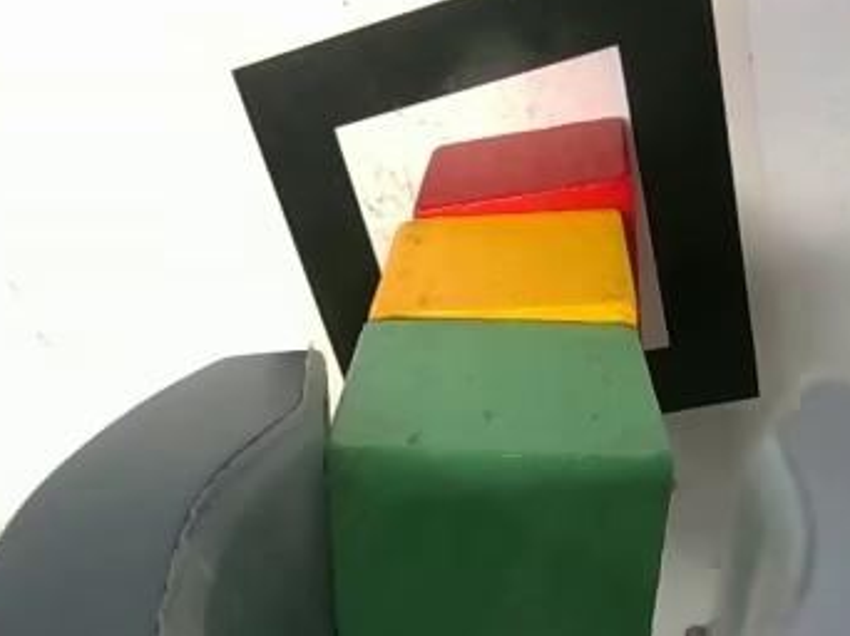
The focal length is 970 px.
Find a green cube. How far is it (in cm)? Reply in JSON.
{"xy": [498, 448], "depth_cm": 11.4}
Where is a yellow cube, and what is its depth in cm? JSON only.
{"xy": [513, 264], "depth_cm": 15.7}
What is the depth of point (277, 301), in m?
0.241
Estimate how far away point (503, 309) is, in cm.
14.4
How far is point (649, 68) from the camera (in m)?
0.194
